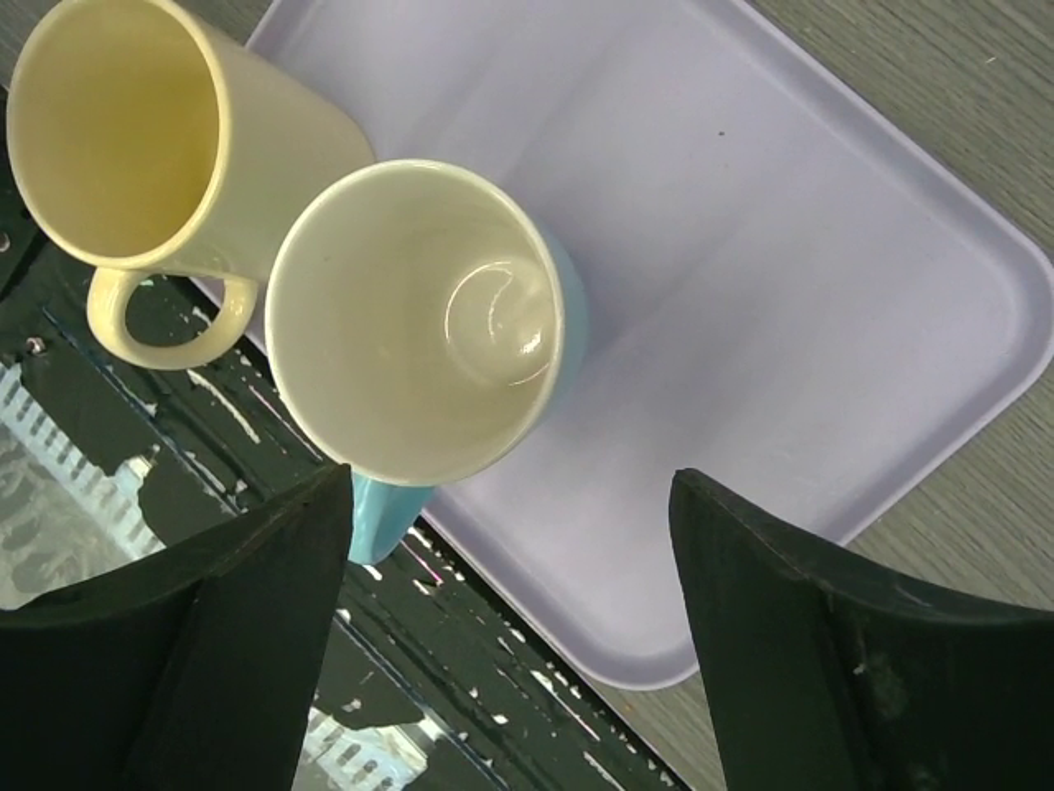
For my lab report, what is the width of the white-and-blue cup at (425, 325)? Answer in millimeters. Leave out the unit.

81

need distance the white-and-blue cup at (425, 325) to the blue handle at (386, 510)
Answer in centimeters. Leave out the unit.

8.9

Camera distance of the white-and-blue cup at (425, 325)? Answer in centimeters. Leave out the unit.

25.1

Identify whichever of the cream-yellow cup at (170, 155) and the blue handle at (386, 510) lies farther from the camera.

cream-yellow cup

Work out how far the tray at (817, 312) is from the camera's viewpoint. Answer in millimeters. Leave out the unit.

234

